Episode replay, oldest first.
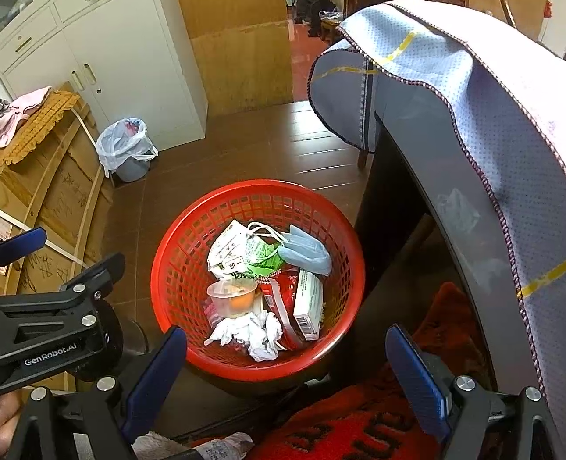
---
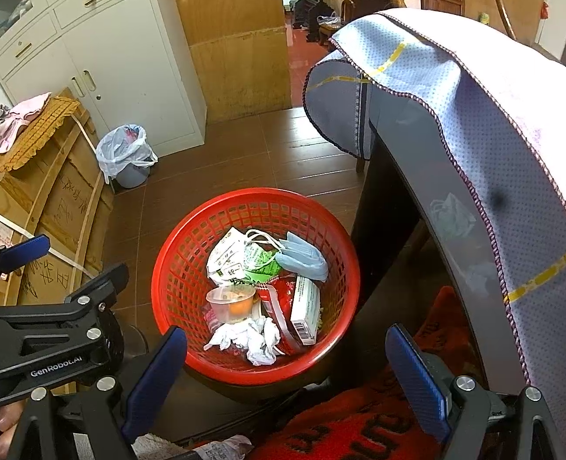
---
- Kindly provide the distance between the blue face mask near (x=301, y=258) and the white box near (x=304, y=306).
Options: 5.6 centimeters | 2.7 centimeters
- 5.6 centimeters
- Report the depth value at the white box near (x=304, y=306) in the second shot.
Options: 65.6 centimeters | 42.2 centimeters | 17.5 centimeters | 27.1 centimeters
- 27.1 centimeters
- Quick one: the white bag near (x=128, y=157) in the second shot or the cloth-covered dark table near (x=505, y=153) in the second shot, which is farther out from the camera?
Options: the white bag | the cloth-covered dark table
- the white bag
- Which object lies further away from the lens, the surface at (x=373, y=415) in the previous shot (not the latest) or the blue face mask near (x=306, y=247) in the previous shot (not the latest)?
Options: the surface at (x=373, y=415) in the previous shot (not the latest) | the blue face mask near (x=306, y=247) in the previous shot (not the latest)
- the blue face mask near (x=306, y=247) in the previous shot (not the latest)
